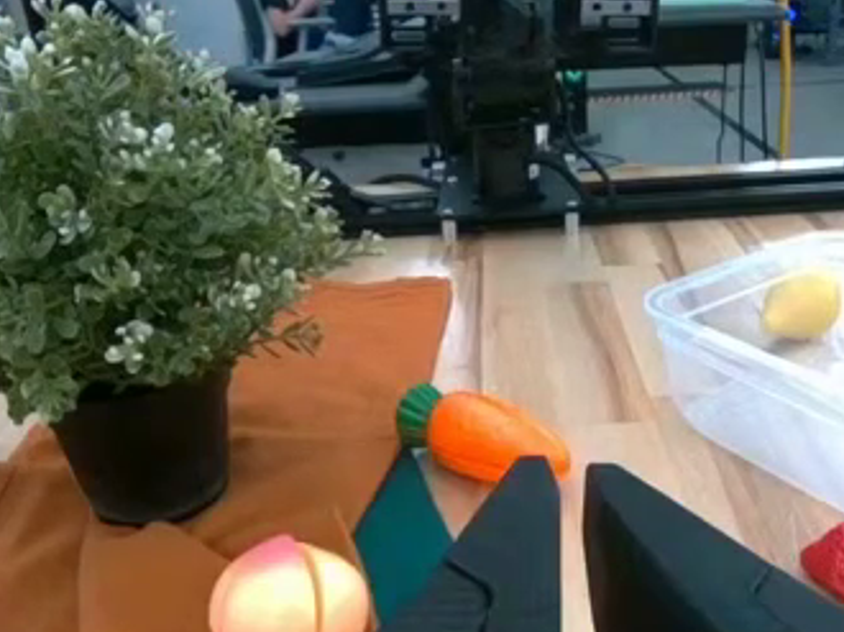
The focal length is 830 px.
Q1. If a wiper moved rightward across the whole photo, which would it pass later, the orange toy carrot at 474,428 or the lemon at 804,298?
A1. the lemon

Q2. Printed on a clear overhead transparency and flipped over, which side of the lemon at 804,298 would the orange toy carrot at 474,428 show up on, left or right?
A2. right

